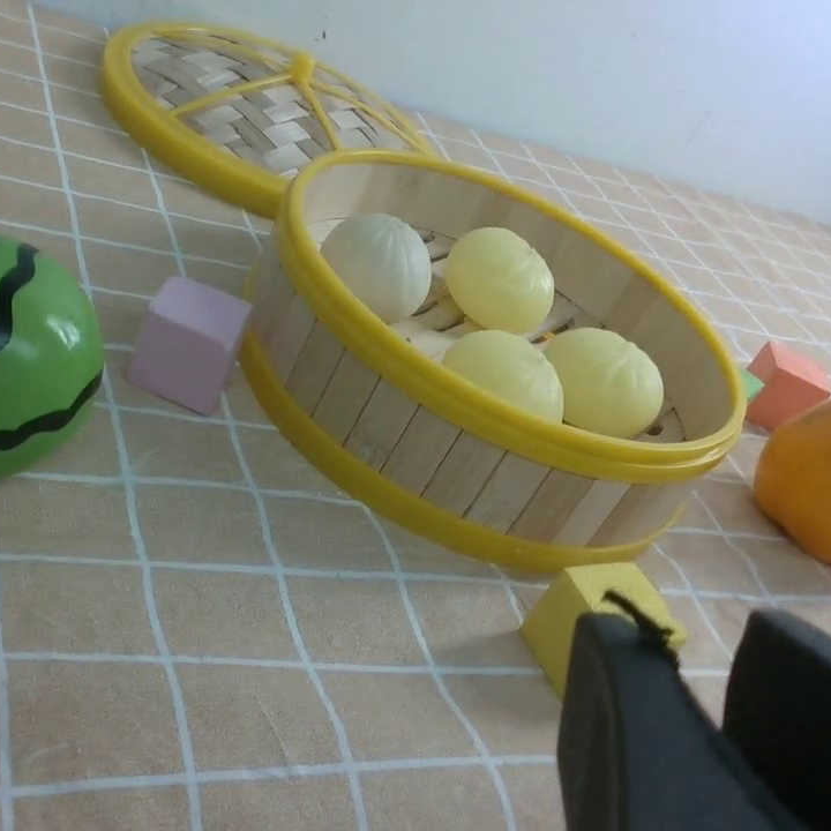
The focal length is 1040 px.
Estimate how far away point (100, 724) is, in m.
0.282
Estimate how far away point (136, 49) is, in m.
0.608
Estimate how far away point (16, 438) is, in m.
0.303
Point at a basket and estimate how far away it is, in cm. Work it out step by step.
Pixel: (533, 494)
Endpoints: (264, 253), (694, 480)
Span in the image = sqrt((694 - 264)^2 + (480 - 253)^2) = 486 px
True span ≈ 19.2 cm
Distance = focal length * true span / span in the image = 1040 * 19.2 / 486 = 41.1 cm
